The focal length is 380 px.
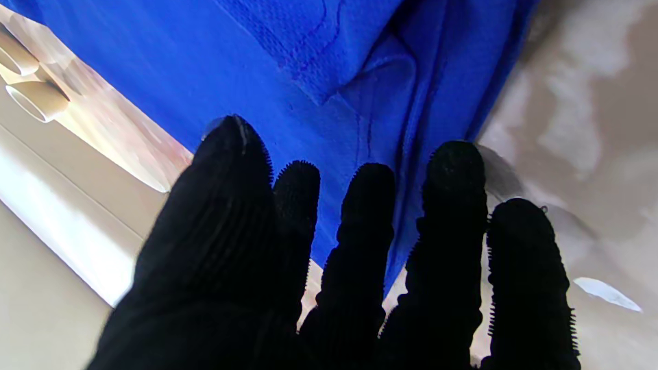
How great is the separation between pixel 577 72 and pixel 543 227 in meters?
0.043

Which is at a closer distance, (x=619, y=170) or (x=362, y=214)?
(x=619, y=170)

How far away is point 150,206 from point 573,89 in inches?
21.48

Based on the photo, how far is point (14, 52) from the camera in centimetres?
62.2

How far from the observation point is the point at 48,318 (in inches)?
16.51

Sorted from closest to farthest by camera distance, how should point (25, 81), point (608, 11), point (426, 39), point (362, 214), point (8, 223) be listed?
point (608, 11)
point (426, 39)
point (362, 214)
point (8, 223)
point (25, 81)

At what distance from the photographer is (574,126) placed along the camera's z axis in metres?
0.101

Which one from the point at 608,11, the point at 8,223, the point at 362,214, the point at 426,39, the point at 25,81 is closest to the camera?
the point at 608,11

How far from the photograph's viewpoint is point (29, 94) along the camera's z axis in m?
0.584

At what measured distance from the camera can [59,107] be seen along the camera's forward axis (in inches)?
23.14

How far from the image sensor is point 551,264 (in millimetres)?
107

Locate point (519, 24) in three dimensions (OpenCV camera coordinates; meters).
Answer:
(0.046, -0.039, 0.092)

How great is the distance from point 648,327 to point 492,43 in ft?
0.340

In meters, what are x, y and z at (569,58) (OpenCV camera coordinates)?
(0.057, -0.030, 0.092)

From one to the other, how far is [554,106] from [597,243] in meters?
0.047

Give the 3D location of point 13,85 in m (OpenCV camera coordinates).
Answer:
(-0.534, -0.167, 0.585)

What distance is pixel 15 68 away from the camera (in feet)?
1.998

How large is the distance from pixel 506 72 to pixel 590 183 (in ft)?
0.128

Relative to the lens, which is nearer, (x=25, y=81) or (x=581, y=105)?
(x=581, y=105)

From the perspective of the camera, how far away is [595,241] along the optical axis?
11.8cm

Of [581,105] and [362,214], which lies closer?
[581,105]

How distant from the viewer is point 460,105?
0.375 feet

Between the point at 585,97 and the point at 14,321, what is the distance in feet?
1.837
